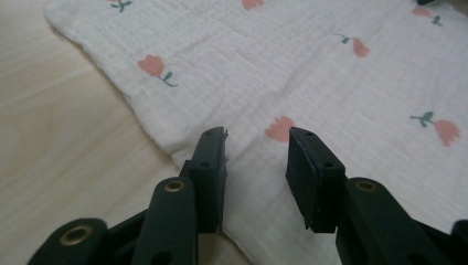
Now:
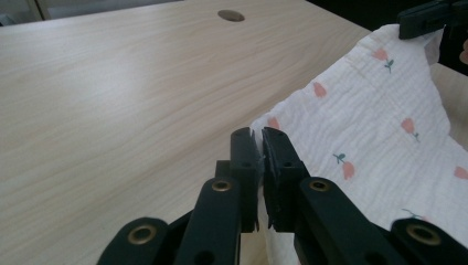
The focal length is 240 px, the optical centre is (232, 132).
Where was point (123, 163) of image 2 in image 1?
out of view
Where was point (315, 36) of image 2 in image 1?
out of view
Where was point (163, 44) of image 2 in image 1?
out of view
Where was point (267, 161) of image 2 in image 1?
on the gripper
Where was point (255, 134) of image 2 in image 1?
moved
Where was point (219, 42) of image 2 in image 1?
out of view
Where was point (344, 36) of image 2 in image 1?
out of view
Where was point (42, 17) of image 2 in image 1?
out of view
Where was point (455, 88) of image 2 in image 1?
out of view
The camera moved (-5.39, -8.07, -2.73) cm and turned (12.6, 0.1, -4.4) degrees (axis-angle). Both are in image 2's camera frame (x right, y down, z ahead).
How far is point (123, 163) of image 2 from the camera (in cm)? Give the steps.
Match in image 1: out of view, so can't triangulate
Depth ≈ 18.8 cm
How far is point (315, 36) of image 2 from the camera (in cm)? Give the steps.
Match in image 1: out of view, so can't triangulate
Depth ≈ 42.4 cm
